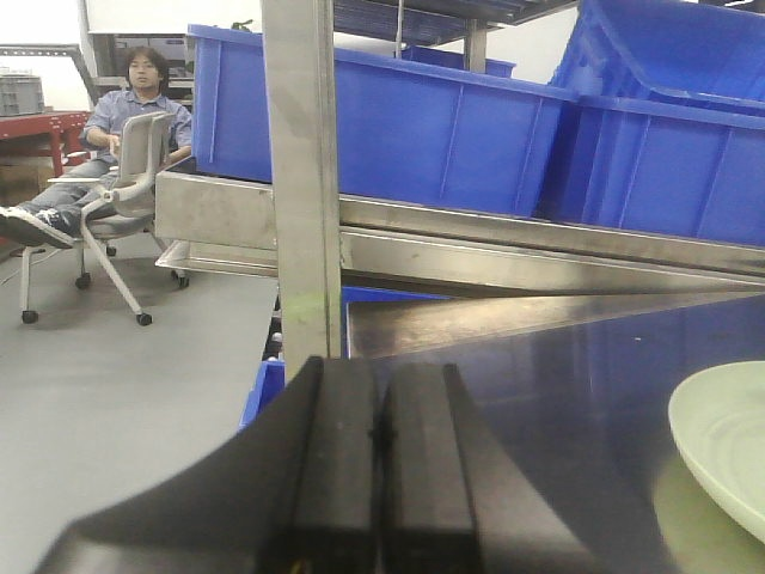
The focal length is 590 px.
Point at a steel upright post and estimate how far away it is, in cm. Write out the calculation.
Location: (299, 179)
Endpoints: (273, 189), (338, 187)
Span in the image = √((338 - 273)² + (189 - 187)²) = 65 px
Real span ≈ 6.2 cm
Distance from the camera = focal length · real span / span in the image = 590 · 6.2 / 65 = 56.3 cm
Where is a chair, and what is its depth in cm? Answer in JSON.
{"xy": [144, 146], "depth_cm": 234.9}
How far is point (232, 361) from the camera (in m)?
2.15
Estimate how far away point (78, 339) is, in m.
2.35
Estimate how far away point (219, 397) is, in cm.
190.8
